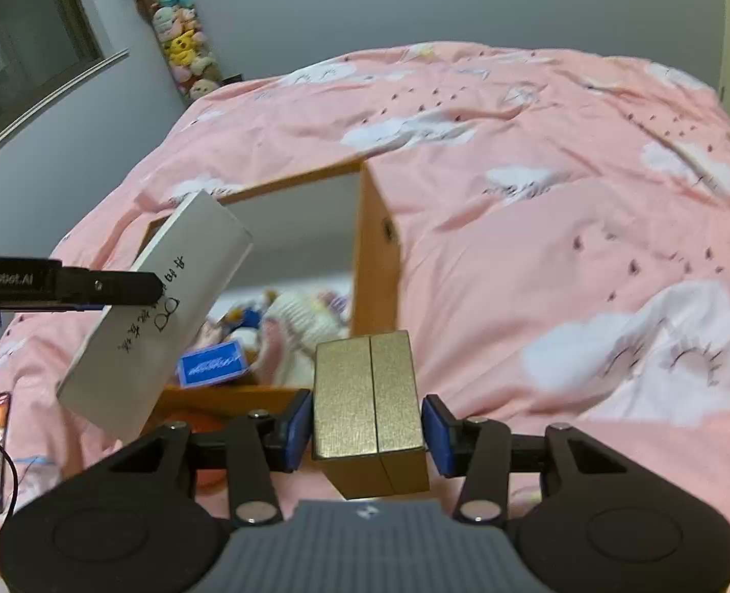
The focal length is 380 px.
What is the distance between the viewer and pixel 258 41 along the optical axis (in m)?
1.74

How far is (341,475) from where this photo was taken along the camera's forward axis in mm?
117

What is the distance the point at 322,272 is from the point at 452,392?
227 mm

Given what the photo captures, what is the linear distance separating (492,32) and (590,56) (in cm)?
101.1

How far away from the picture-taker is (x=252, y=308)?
0.38 meters

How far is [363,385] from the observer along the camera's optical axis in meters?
0.12

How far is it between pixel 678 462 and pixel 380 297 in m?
0.26

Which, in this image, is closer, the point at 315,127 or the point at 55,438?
the point at 55,438

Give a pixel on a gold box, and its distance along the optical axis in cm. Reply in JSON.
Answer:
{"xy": [368, 401], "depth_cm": 12.1}

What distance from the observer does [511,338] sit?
0.27 m

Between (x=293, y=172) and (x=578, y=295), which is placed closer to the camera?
(x=578, y=295)

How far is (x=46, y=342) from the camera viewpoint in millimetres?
346

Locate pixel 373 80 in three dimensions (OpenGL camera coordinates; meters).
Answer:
(0.020, 0.521, -0.822)

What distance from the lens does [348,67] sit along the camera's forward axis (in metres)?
1.01

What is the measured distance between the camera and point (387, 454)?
0.11 metres

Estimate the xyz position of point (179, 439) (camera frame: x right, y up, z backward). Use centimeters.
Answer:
(-4.3, -3.2, -7.7)

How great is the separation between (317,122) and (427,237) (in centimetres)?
37.5

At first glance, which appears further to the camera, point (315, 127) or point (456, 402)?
point (315, 127)
